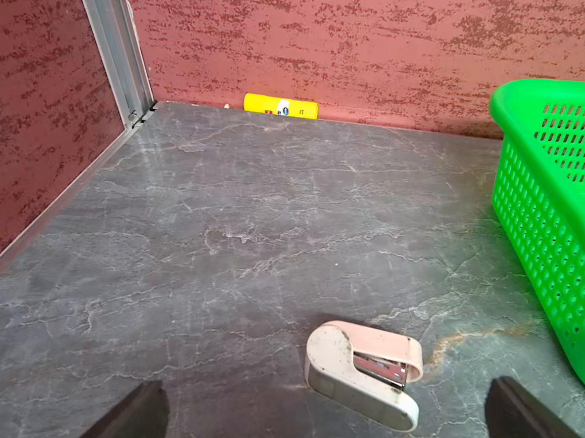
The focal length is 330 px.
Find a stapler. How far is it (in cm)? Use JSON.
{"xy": [361, 373], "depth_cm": 17.4}
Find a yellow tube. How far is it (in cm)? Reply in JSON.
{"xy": [281, 105], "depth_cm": 43.5}
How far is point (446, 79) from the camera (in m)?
0.417
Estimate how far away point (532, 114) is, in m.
0.296
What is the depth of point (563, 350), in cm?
22.1
